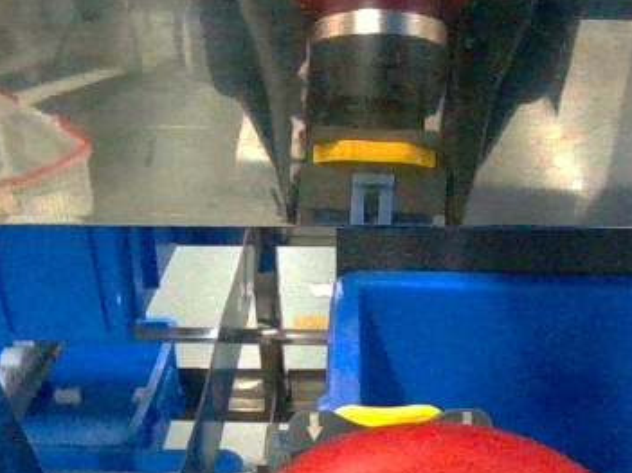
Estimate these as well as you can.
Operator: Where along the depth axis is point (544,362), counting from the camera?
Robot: 468 millimeters
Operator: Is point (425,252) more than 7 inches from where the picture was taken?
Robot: Yep
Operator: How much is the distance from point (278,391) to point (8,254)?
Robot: 599 millimeters
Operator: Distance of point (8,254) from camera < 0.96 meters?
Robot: Yep
